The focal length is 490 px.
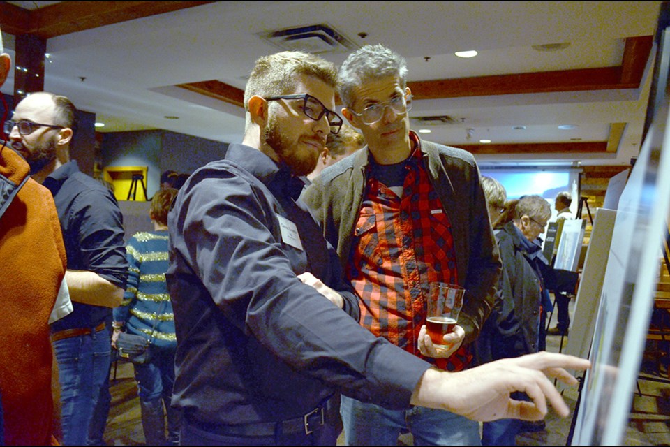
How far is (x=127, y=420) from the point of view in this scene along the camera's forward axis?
10.1ft

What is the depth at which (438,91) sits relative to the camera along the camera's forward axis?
19.1ft

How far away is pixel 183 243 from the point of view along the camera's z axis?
0.91 metres

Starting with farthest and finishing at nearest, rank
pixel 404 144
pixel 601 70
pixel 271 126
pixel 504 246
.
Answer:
pixel 601 70 > pixel 504 246 > pixel 404 144 > pixel 271 126

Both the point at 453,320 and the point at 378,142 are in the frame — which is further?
the point at 378,142

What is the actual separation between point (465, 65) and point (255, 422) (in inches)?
191

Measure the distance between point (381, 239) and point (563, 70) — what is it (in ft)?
15.7

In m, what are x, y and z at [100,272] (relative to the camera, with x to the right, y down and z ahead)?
(-0.87, 0.18, 1.83)

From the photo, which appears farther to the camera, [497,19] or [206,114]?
[206,114]

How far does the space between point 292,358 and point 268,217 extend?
0.34 m

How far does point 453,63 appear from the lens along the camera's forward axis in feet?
16.5

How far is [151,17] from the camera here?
3424mm

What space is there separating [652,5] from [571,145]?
726 centimetres

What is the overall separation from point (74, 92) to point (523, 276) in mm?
5646

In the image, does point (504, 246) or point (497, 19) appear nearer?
point (504, 246)

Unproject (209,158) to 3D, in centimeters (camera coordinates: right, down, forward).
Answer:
(-231, -118, 906)

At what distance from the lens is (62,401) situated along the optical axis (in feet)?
6.22

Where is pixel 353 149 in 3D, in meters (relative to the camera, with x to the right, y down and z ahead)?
(0.09, -0.35, 2.36)

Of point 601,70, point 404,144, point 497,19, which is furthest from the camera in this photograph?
point 601,70

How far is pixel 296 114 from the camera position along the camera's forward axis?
113 centimetres

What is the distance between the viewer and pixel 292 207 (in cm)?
117

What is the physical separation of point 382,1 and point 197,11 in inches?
48.5

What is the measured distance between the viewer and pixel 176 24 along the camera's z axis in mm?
3383
